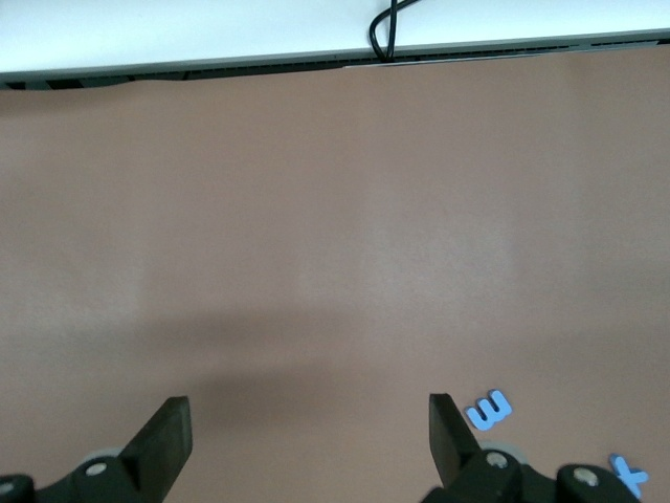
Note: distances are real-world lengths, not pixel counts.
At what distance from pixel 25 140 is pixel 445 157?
0.42 metres

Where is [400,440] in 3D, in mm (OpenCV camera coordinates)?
(58, 171, 369)

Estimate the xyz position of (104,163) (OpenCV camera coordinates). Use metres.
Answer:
(-0.230, -0.088, 0.397)

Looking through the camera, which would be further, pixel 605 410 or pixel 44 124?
pixel 44 124

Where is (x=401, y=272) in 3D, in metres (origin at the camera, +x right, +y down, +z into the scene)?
(0.061, 0.019, 0.387)

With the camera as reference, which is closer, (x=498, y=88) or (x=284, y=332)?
(x=284, y=332)

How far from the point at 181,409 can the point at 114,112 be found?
369mm

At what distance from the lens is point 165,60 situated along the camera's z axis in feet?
1.34

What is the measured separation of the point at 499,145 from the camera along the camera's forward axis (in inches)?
15.85

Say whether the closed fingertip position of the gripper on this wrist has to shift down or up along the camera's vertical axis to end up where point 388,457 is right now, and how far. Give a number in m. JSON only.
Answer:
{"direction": "down", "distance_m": 0.126}

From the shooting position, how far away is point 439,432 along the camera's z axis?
133 millimetres

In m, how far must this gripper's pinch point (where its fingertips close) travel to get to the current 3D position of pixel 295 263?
0.23

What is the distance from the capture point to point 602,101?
0.41 metres

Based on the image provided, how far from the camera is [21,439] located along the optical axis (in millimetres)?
366

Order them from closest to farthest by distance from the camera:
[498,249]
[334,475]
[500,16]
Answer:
[334,475] < [498,249] < [500,16]

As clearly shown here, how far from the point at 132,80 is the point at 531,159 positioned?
0.42 metres

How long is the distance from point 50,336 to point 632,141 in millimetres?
599

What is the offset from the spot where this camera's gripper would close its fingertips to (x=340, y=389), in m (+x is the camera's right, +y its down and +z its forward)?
(0.014, 0.066, 0.210)

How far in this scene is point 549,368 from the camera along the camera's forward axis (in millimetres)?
377

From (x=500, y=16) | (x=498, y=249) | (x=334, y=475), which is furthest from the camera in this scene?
(x=500, y=16)

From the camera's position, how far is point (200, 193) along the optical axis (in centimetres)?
39.4

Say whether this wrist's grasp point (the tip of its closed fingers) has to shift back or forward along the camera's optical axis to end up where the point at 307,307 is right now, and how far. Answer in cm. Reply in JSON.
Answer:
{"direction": "forward", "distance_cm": 21.8}

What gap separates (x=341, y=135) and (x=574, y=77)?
24.7 cm

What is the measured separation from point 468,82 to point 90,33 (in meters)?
0.39

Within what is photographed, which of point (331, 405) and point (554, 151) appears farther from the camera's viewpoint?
point (554, 151)

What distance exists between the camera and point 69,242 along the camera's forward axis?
1.271 ft

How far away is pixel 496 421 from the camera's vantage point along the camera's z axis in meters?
0.37
